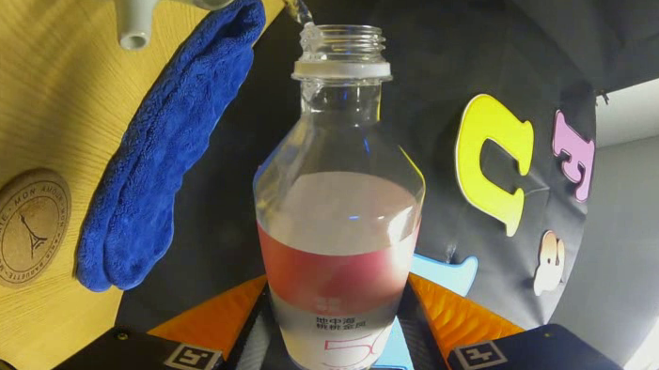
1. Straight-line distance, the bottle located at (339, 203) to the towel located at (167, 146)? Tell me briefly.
About 19.8 centimetres apart.
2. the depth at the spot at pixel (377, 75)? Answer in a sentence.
I'd estimate 8.0 centimetres.
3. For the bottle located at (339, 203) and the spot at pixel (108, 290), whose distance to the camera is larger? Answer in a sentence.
The spot at pixel (108, 290) lies farther out.
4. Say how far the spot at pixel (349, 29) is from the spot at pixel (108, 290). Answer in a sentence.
The distance is about 43.1 centimetres.
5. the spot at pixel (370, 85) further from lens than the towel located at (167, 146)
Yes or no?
No
